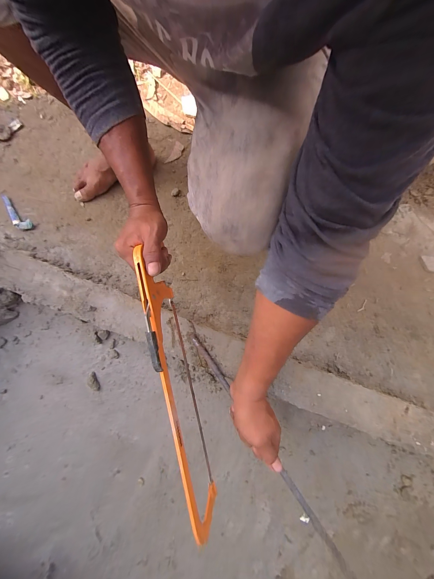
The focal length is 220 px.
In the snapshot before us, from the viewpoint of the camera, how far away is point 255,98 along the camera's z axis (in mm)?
258

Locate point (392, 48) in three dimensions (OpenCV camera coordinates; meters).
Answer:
(0.099, -0.136, 0.125)

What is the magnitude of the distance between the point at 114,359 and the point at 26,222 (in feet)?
1.41

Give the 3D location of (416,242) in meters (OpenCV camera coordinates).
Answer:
(0.530, -0.126, 0.590)

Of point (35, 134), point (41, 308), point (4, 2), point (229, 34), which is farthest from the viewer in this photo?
point (35, 134)

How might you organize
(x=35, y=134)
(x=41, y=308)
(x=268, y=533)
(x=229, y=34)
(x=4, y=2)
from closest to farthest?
(x=229, y=34) < (x=4, y=2) < (x=268, y=533) < (x=41, y=308) < (x=35, y=134)

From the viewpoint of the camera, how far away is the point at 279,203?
0.841 feet

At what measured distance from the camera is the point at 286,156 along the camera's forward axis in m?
0.25

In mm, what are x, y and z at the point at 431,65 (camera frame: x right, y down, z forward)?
(122, -127, 126)

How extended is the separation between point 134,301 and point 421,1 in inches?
17.93

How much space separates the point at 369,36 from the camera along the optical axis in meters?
0.13

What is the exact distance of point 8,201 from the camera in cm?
60.1

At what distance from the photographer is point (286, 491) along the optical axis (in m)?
0.48

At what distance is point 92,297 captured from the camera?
0.44m

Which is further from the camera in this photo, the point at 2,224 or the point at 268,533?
the point at 2,224

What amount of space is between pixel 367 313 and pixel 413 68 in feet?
1.72

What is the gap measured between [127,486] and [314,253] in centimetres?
61.3

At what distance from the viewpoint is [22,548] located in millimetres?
467

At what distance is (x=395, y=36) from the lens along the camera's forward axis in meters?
0.12

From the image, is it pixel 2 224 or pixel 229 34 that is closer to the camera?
pixel 229 34

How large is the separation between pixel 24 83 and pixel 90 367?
0.92 metres

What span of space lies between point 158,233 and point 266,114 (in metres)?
0.20
